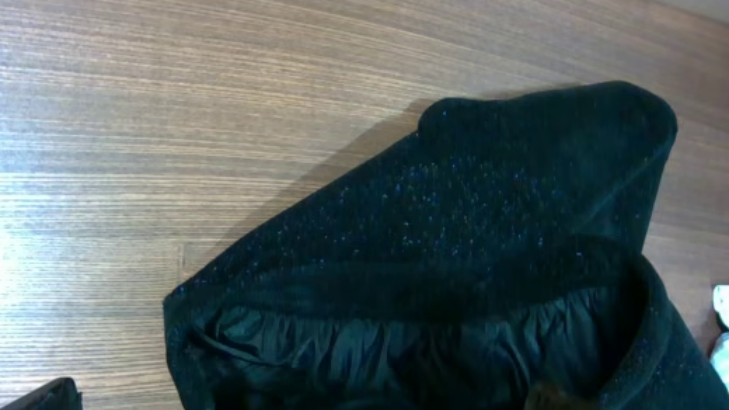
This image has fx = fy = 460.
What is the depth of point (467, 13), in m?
0.40
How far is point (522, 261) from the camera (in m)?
0.33
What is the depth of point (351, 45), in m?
0.36
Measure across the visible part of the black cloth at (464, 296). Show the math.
Physical size ≈ 30.6 cm
Edge pixels: (167, 341), (652, 268)
Size in the image = √((652 - 167)² + (341 - 268)²) = 490 px
